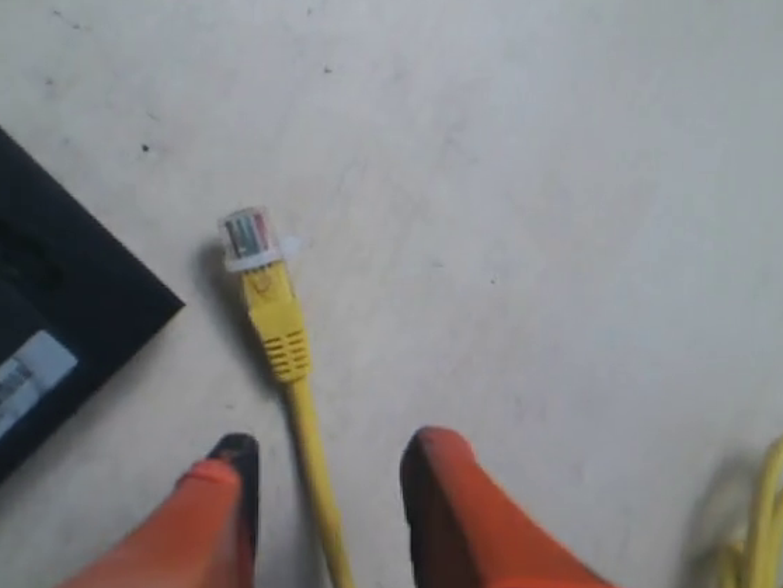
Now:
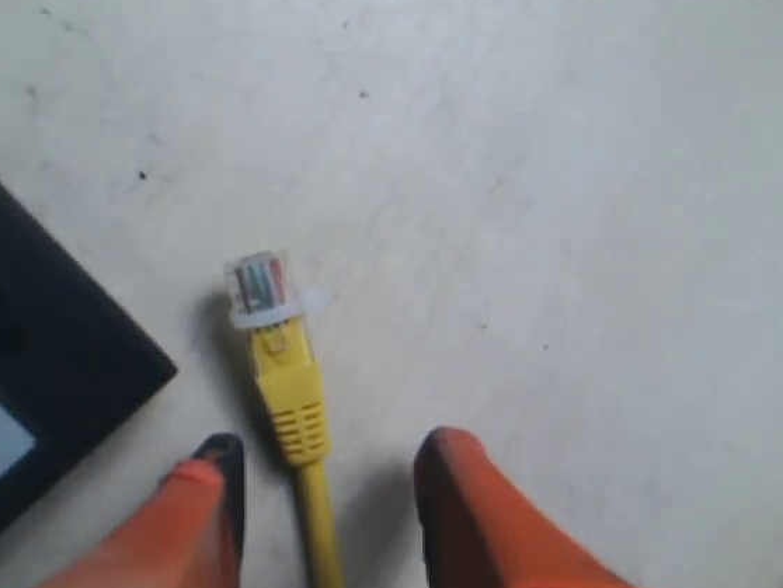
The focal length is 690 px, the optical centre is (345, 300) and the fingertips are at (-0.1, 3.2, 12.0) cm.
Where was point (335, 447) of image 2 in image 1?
[317, 367]
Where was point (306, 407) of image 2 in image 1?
[290, 335]
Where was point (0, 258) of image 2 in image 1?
[40, 219]
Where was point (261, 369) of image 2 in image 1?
[252, 304]
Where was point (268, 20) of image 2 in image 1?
[244, 12]
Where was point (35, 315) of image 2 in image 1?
[70, 262]
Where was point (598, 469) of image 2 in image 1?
[539, 385]
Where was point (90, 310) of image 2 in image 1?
[112, 258]
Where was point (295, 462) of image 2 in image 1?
[284, 379]
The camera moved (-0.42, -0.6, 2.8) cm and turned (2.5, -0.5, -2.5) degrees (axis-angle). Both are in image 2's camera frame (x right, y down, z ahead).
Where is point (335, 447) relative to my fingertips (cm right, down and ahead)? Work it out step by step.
Same point in image 1: (317, 367)
Lens distortion: small
Corrected for the turn = (317, 367) rotated by (-2.5, 0.5, 2.5) degrees = (319, 396)
Disparity in y = 396 − 447 = -51 px
Pixels from centre = 396 − 300 = 96 px
Depth = (focal length × move down − pixels from centre × move ahead) ÷ disparity = (690 × (-0.6) − 96 × 2.8) ÷ (-51) = (-414 − 268.8) ÷ (-51) = -682.8 ÷ (-51) = 13.4 cm
Right of the camera = (x − centre x) × depth ÷ focal length = (335 − 345) × 13.4 ÷ 690 = -0.2 cm
Down from the camera = (y − centre y) × depth ÷ focal length = (447 − 300) × 13.4 ÷ 690 = 2.9 cm
From the fingertips = (right, down, depth) − fingertips = (-0.2, 2.9, 13.4) − (-0.1, 3.2, 12.0) = (-0.1, -0.3, 1.4) cm
Would the fingertips close on that exact spot? maybe
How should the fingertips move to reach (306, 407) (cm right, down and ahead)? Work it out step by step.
Same point in image 1: (290, 335)
Lens distortion: small
Corrected for the turn = (290, 335) rotated by (-2.5, 0.5, 2.5) degrees = (294, 363)
Disparity in y = 363 − 407 = -44 px
Pixels from centre = 363 − 300 = 63 px
Depth = (focal length × move down − pixels from centre × move ahead) ÷ disparity = (690 × (-0.6) − 63 × 2.8) ÷ (-44) = (-414 − 176.4) ÷ (-44) = -590.4 ÷ (-44) = 13.4 cm
Right of the camera = (x − centre x) × depth ÷ focal length = (306 − 345) × 13.4 ÷ 690 = -0.8 cm
Down from the camera = (y − centre y) × depth ÷ focal length = (407 − 300) × 13.4 ÷ 690 = 2.1 cm
From the fingertips = (right, down, depth) − fingertips = (-0.8, 2.1, 13.4) − (-0.1, 3.2, 12.0) = (-0.7, -1.1, 1.4) cm
Would the fingertips close on that exact spot? no
